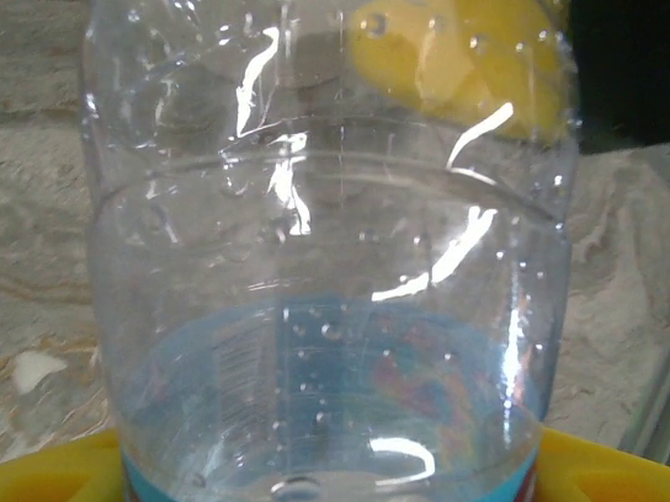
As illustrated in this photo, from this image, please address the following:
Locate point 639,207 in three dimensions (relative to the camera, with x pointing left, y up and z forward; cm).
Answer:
(-31.3, 4.5, 50.2)

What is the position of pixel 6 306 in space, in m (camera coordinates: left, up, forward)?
(0.157, -0.027, 0.224)

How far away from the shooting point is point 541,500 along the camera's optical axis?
0.068 metres

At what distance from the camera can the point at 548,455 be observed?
0.074m

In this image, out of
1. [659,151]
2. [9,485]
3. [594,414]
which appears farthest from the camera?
[659,151]

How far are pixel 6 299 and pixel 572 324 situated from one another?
387 millimetres

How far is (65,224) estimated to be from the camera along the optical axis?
9.88 inches

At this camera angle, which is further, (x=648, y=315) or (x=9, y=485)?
(x=648, y=315)

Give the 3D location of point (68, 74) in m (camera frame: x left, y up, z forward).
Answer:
(0.159, 0.105, 0.284)

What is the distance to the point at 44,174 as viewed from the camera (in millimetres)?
256

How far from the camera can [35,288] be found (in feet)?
0.763

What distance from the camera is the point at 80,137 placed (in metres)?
0.273

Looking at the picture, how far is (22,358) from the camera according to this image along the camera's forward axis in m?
0.219

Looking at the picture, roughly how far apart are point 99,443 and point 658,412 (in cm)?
45.6

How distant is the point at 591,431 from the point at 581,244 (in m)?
0.164

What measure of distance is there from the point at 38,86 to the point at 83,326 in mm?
144

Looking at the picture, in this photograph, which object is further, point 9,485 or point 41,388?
point 41,388

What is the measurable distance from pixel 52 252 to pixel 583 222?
42.8 cm

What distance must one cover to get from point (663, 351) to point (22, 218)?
0.501m

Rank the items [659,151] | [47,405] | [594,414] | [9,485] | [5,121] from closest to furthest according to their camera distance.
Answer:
[9,485] → [47,405] → [5,121] → [594,414] → [659,151]

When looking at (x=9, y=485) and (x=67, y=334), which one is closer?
(x=9, y=485)

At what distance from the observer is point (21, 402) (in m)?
0.212

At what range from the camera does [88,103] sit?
0.930ft
